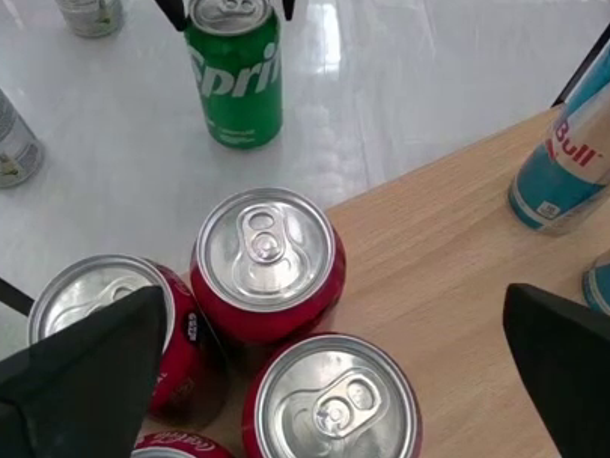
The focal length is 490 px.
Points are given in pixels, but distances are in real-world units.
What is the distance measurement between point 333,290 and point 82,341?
12.6cm

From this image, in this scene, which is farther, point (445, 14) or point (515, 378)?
point (445, 14)

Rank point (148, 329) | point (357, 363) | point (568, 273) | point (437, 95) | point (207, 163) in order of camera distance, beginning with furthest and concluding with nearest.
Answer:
point (437, 95), point (207, 163), point (568, 273), point (357, 363), point (148, 329)

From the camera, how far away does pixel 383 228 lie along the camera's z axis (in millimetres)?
333

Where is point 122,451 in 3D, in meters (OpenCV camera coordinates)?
(-0.032, 0.040, 0.085)

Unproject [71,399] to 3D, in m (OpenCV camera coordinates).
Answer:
(-0.034, 0.025, 0.069)

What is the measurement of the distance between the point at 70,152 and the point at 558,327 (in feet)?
1.354

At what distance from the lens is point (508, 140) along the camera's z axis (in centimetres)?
36.9

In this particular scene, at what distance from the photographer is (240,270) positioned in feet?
0.616

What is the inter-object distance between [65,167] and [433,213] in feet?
0.978

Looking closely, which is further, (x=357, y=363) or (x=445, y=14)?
(x=445, y=14)

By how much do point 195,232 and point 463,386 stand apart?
0.219 m

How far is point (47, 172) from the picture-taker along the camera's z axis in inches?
15.77

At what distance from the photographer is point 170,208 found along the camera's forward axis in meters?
0.387

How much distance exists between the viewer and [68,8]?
44.0 centimetres

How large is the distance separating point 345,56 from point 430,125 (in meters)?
0.109

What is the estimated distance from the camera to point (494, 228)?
1.097 feet

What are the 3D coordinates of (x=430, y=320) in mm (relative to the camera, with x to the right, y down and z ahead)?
(77, 57, 305)

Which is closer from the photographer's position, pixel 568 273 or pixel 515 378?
pixel 515 378

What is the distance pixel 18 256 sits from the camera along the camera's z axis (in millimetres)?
366

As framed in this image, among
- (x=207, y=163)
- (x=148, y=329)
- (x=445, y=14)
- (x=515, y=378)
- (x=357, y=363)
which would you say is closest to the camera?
(x=148, y=329)

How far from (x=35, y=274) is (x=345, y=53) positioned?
333 millimetres

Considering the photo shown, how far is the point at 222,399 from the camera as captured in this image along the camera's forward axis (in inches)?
10.31
